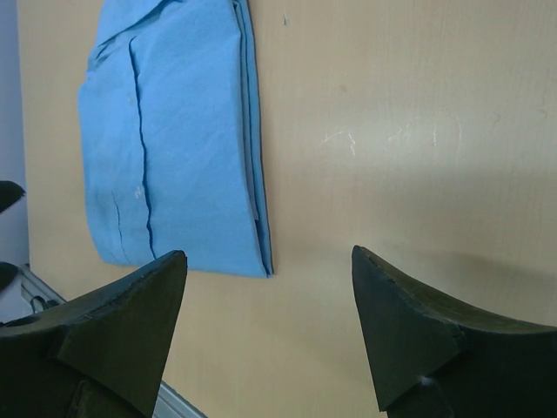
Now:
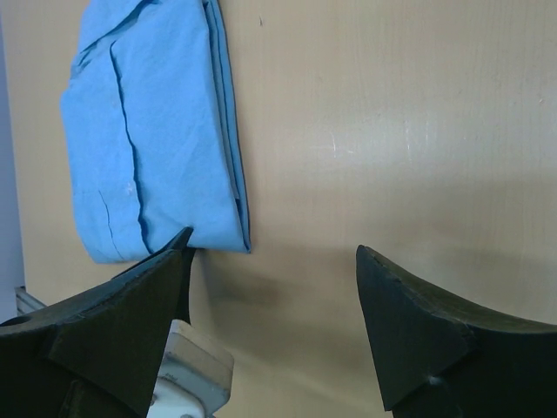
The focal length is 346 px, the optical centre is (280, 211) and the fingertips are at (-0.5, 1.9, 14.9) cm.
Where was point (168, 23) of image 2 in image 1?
[194, 22]
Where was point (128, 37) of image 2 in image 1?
[149, 33]
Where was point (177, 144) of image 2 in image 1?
[191, 149]
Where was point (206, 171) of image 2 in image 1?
[223, 183]
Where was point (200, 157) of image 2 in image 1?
[217, 167]
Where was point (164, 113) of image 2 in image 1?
[179, 115]
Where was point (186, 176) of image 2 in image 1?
[199, 184]
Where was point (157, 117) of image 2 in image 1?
[172, 119]
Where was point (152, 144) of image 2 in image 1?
[165, 146]
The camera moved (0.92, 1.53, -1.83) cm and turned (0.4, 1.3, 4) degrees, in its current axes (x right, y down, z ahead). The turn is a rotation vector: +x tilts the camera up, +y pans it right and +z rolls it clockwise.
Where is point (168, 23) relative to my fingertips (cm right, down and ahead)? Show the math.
In image 1: (194, 22)
Lens distortion: small
With the camera's turn undone = (194, 22) rotated by (-0.4, -1.3, -4) degrees = (173, 31)
Disparity in y = 31 - 23 = 8 px, too small to triangulate
Depth ≈ 26.6 cm
Right of the camera ≈ -8.7 cm
Down from the camera ≈ -14.6 cm
Offset = (right, down, depth) - fingertips = (-8.7, -14.6, 26.6) - (-0.5, 1.9, 14.9) = (-8.2, -16.5, 11.7) cm
If I closed now, would that point be between the fingertips? no
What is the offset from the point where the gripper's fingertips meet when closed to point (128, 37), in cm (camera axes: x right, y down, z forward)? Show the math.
In image 1: (149, 33)
Lens distortion: small
With the camera's turn undone = (149, 33) rotated by (-0.4, -1.3, -4) degrees = (128, 44)
Disparity in y = 44 - 37 = 7 px, too small to triangulate
Depth ≈ 29.4 cm
Right of the camera ≈ -13.1 cm
Down from the camera ≈ -15.1 cm
Offset = (right, down, depth) - fingertips = (-13.1, -15.1, 29.4) - (-0.5, 1.9, 14.9) = (-12.6, -17.0, 14.5) cm
If I closed now, would that point be between the fingertips? no
